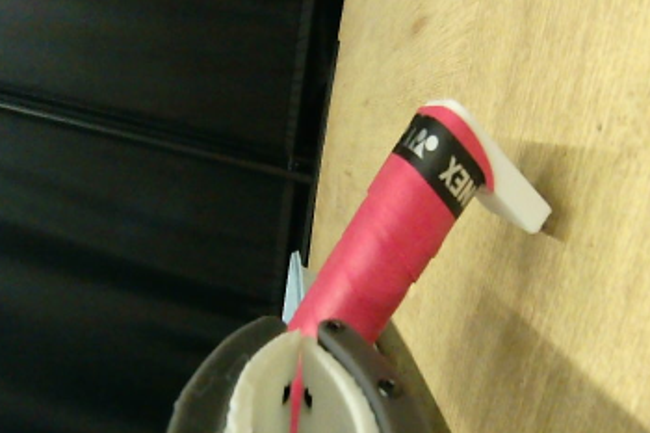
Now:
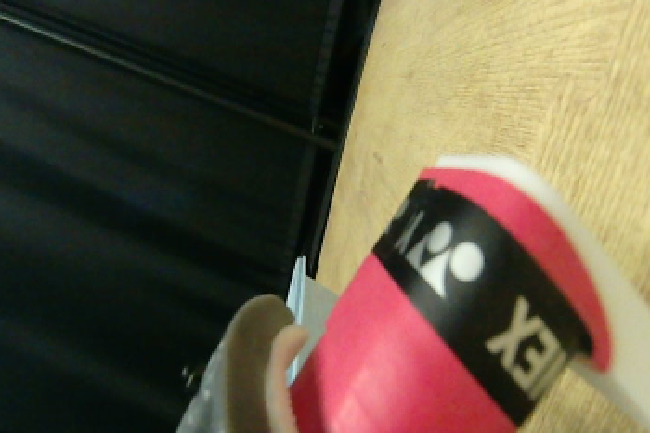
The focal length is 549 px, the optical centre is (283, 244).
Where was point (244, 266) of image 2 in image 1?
[236, 302]
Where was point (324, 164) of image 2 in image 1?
[302, 197]
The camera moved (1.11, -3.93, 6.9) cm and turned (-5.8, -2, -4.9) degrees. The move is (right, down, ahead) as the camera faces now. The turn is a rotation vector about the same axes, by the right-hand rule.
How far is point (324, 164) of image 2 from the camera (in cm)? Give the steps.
Match in image 1: (302, 197)
Lens distortion: small
Corrected for the turn = (302, 197) rotated by (5.8, 2, 4.9) degrees = (328, 143)
Parallax in y = 143 − 164 = -21 px
Pixels from centre = 143 − 244 = -101 px
Depth = (focal length × move down − pixels from centre × move ahead) / parallax = (549 × (-3.93) − (-101) × 6.9) / (-21) = (-2157.57 − (-696.9)) / (-21) = -1460.67 / (-21) = 69.6 cm
